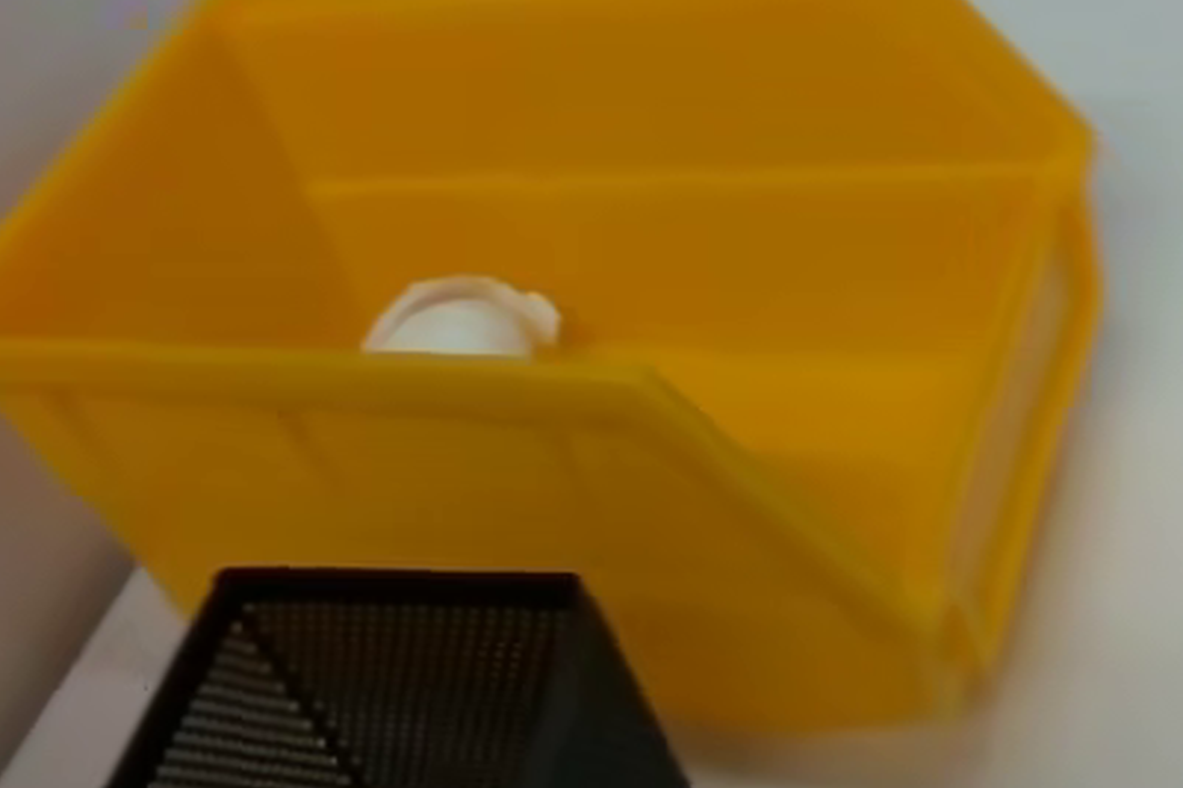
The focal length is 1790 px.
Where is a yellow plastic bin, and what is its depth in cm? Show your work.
Position in the image: (783, 181)
Edge pixels: (62, 157), (1075, 384)
Apparent size = √((1075 - 62)² + (384 - 157)²) = 1038 px
Actual size ≈ 23.5 cm
Distance = focal length × actual size / apparent size = 1790 × 23.5 / 1038 = 40.5 cm
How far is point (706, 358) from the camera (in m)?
0.470
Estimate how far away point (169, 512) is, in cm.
40.7
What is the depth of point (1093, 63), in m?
0.515
